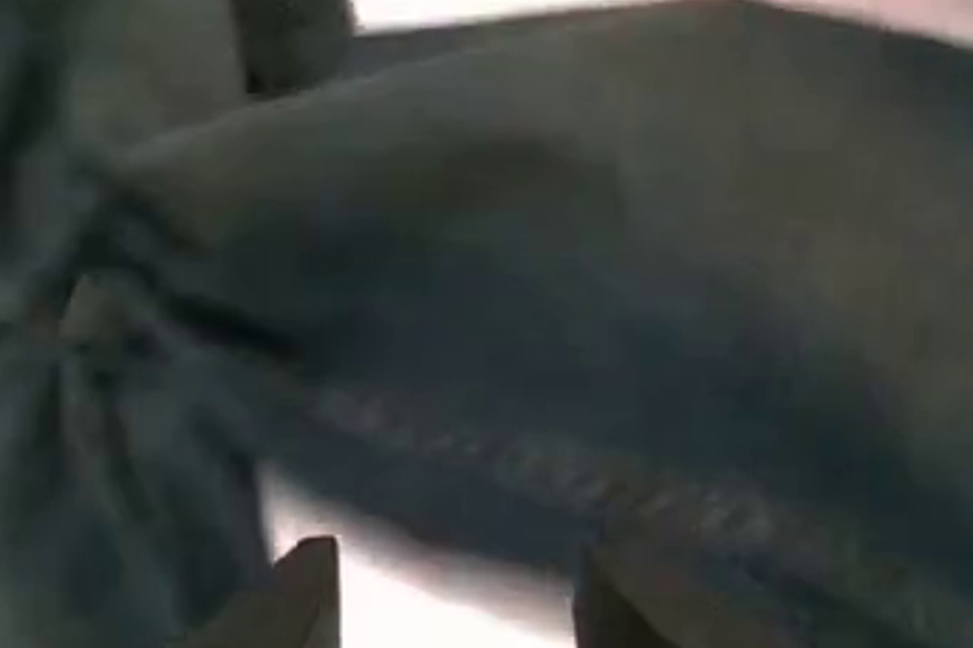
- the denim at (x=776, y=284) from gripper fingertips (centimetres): 20
